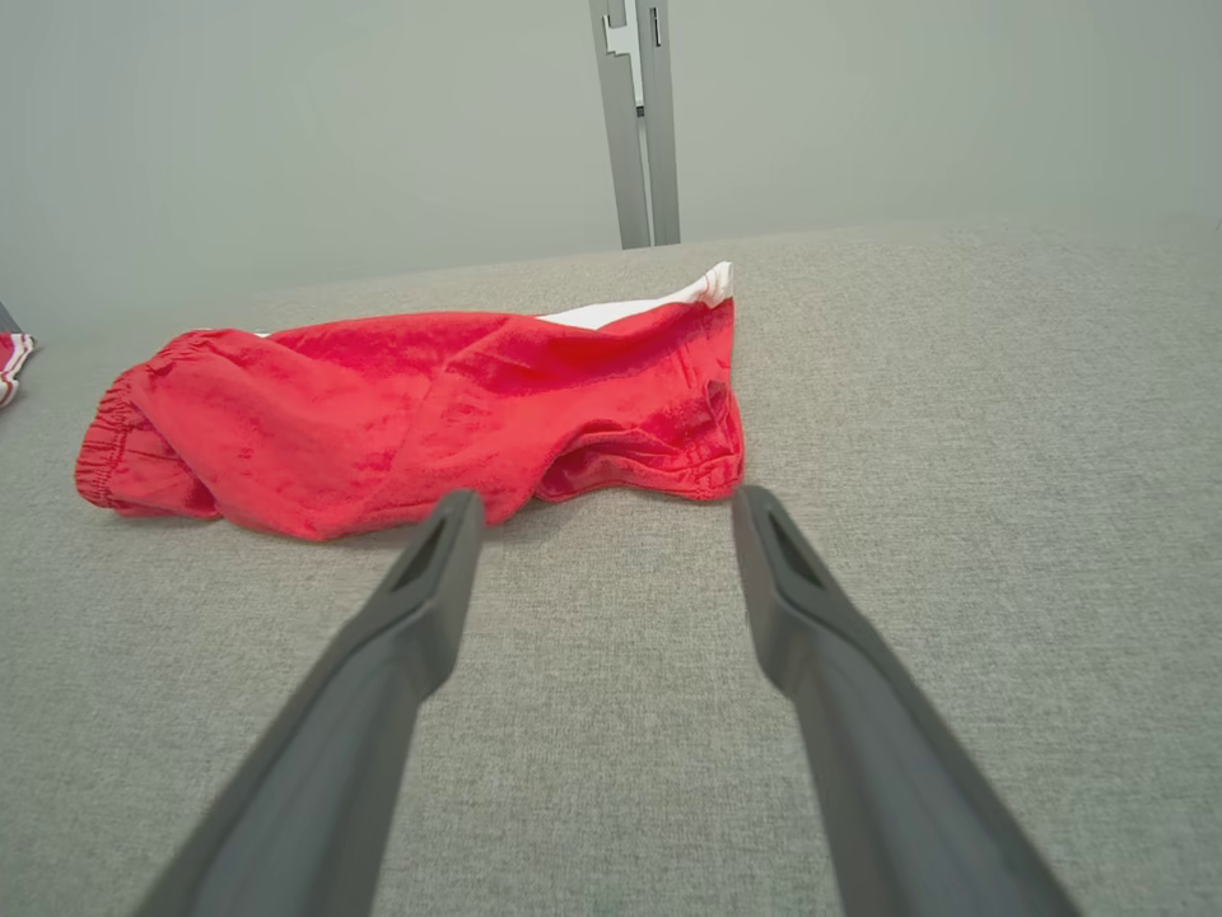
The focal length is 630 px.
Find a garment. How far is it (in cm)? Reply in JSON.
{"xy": [418, 408], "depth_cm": 26.9}
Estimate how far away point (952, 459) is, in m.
0.251
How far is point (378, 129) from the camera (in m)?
0.743
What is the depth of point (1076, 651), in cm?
19.0
